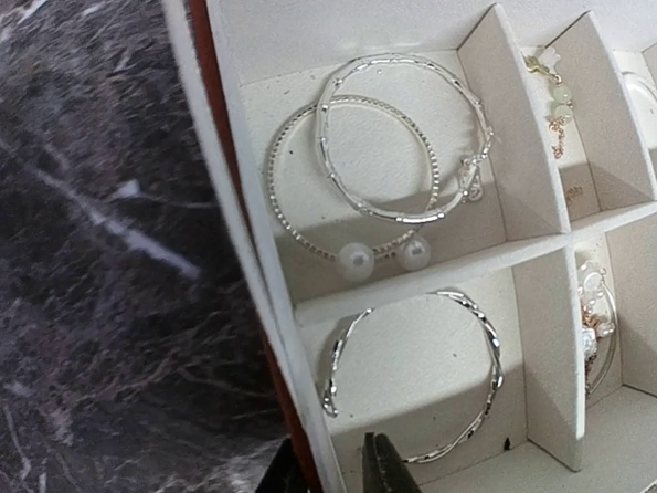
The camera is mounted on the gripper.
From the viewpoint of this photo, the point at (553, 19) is 0.11 metres away.
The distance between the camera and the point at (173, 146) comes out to 0.13 metres.
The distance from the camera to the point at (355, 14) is 0.10 metres.
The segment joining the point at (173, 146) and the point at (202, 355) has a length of 0.07 metres.
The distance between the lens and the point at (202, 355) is 0.12 metres.
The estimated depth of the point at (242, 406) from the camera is 0.12 metres.
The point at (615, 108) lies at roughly 0.11 metres from the camera.
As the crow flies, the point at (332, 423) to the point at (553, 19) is 0.18 metres.
